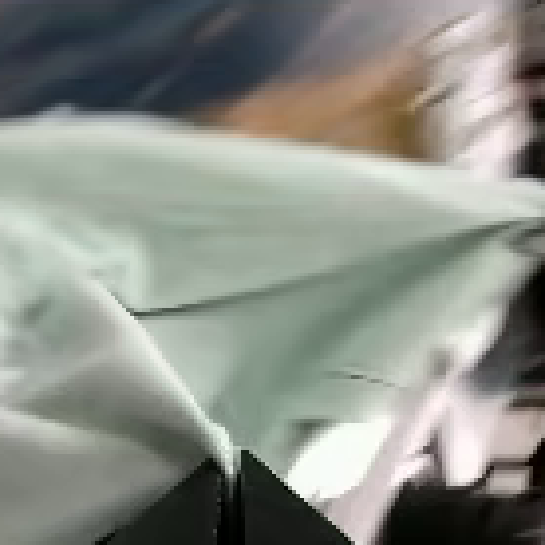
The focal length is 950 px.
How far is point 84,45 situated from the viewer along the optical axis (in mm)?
481

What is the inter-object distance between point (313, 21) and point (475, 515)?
1.296ft

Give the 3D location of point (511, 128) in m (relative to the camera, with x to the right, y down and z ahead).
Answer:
(0.242, -0.146, 0.989)

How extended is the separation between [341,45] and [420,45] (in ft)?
0.53

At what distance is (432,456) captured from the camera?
2.894 feet

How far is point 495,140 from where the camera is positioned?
94.7 centimetres

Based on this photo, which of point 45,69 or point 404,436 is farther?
point 404,436

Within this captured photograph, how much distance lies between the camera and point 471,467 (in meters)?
0.99

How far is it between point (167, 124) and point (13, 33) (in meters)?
0.12

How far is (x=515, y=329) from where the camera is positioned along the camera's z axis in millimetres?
1201

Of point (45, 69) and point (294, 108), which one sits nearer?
point (45, 69)

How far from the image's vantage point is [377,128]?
80.6 centimetres

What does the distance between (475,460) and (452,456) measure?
8.3 centimetres

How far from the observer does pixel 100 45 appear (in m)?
0.49

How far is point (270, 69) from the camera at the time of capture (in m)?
0.65

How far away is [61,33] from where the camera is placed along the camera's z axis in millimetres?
466

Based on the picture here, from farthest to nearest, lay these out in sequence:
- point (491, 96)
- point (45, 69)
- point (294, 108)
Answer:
1. point (491, 96)
2. point (294, 108)
3. point (45, 69)

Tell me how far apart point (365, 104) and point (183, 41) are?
0.854 feet

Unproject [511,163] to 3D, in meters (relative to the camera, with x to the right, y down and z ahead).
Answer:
(0.243, -0.110, 0.990)

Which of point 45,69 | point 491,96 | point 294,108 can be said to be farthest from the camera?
point 491,96

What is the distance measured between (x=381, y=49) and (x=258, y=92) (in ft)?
0.73

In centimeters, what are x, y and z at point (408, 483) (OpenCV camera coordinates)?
(11.5, 17.9, 79.9)
